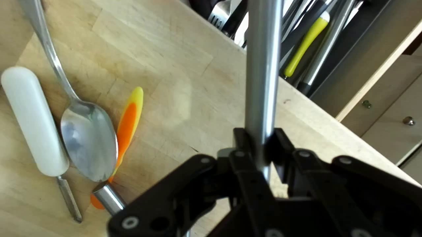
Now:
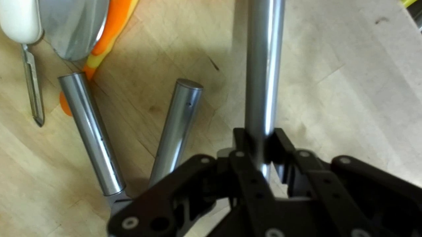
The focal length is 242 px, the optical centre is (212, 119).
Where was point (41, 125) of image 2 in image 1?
[80, 221]
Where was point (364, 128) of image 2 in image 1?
hidden
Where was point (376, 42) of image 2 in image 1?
[288, 112]
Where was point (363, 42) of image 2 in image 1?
[280, 114]
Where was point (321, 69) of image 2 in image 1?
hidden
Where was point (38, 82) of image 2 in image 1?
[73, 195]
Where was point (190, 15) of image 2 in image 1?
[170, 125]
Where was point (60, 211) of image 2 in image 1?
out of view
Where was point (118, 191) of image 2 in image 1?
out of view
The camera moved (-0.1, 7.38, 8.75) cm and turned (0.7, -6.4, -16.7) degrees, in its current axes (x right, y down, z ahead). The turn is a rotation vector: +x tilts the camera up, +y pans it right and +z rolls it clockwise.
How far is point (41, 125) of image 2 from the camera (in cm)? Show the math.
Same point in image 1: (80, 221)
Lens distortion: small
Without the rotation = (80, 221) rotated by (-0.7, 6.4, 16.7) degrees = (90, 182)
Parallax in y = 182 - 125 = 57 px
Pixels from centre = 182 - 119 = 63 px
Depth = (focal length * move down - pixels from centre * move ahead) / parallax = (242 * 7.38 - 63 * 8.75) / 57 = (1785.96 - 551.25) / 57 = 1234.71 / 57 = 21.7 cm
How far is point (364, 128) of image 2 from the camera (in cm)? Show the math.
Same point in image 1: hidden, so can't triangulate
Depth ~ 17.6 cm
